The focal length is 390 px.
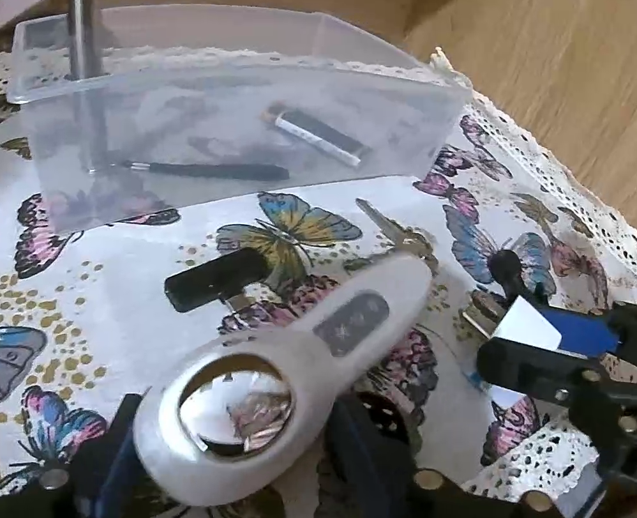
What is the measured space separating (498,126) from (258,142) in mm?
320

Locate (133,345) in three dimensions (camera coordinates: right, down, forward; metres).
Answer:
(-0.065, 0.030, 0.124)

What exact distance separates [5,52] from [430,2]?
0.468 meters

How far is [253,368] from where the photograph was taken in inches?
3.70

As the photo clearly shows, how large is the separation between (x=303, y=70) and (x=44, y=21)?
0.601 ft

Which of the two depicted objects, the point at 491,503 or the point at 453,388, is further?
the point at 453,388

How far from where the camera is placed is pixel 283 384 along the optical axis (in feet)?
0.308

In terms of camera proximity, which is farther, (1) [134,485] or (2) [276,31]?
(2) [276,31]

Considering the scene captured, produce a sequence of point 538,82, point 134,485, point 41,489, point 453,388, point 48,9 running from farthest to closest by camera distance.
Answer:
point 538,82
point 48,9
point 453,388
point 134,485
point 41,489

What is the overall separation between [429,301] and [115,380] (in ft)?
0.473

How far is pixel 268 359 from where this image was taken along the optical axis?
0.096m

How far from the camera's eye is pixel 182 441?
76mm

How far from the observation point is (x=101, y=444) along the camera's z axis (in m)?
0.074

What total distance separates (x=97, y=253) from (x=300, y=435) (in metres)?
0.116

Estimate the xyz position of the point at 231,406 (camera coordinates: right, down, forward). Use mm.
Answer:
(-20, 35, 86)

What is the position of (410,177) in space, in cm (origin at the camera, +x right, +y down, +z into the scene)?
(6.8, -6.0, 27.7)

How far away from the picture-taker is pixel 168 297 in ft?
0.467

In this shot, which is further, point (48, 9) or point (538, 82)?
point (538, 82)

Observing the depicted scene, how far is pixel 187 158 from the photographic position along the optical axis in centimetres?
16.1

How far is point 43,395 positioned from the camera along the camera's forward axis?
0.099 metres

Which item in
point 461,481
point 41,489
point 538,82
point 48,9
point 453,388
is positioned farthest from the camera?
point 538,82

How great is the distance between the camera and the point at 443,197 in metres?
0.271

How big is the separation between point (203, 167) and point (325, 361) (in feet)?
0.352
